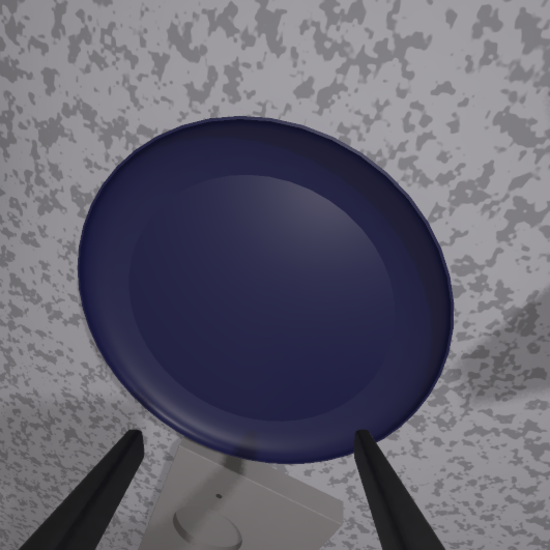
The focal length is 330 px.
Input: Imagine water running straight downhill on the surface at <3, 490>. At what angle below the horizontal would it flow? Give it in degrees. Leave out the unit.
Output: 0
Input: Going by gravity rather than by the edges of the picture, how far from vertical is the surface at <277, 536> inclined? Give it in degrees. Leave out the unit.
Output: 90
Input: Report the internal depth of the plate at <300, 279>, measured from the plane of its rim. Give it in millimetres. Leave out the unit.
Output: 11
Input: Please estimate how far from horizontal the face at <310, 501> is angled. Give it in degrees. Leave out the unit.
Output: 89
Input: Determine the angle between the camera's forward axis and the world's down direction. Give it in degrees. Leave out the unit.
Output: 24
